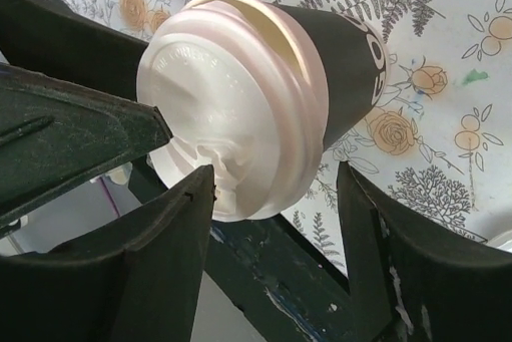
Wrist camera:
1. What side-to-side motion aligns the claw with the white lid seen at [230, 101]? In inches, please. Reply in plain English.
About 0.6in to the left.
2. From the wrist camera view, how far is the cup seen at [257, 84] from the fingertips? In inches, please. Reply in plain English.
1.5in, roughly.
3. Report the distance the white lid seen at [230, 101] lies ahead of the fingertips along the gripper's heading. In inches, please. Reply in plain English.
The white lid seen at [230, 101] is 0.6in ahead.
